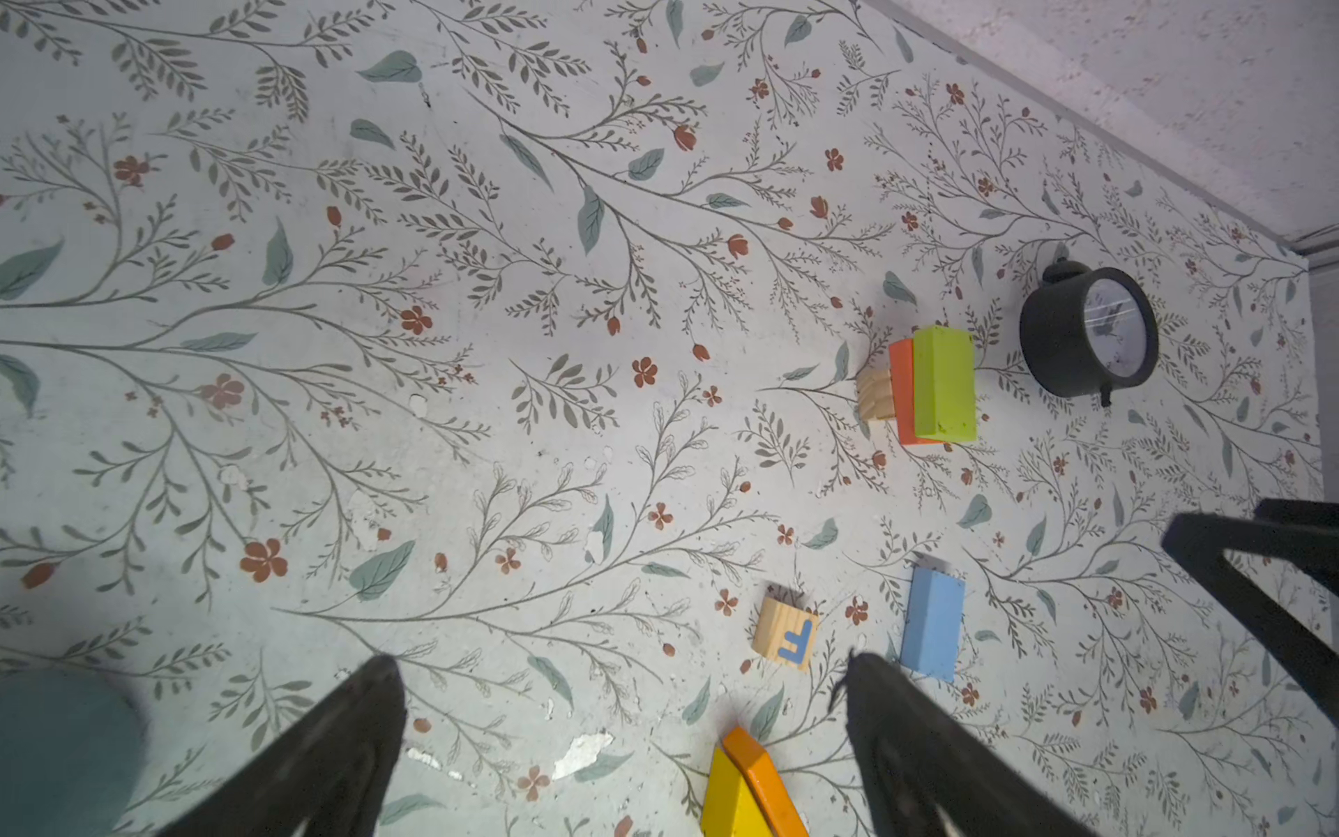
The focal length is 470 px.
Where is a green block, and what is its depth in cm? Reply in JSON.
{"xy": [946, 356], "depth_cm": 27.2}
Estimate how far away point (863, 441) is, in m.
0.322
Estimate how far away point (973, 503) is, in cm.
34.2
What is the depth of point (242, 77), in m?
0.241
